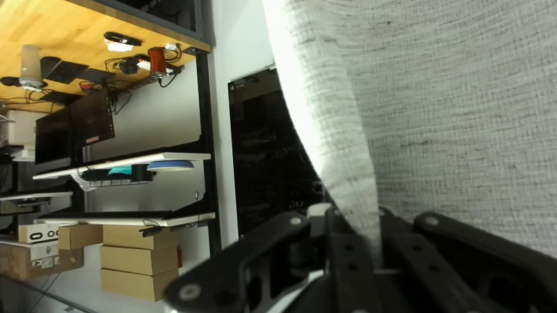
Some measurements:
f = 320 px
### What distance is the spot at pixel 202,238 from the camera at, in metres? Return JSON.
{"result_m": 1.98}

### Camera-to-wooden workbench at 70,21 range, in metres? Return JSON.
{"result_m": 1.52}

